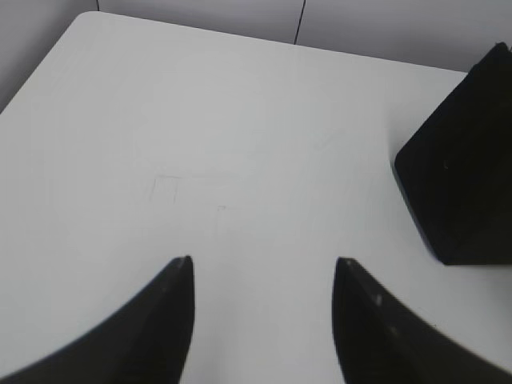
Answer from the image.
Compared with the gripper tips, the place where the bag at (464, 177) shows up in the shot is higher.
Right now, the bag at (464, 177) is 0.31 m from the gripper tips.
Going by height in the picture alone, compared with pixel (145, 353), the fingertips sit higher.
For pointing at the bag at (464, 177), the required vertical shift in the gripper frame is down.
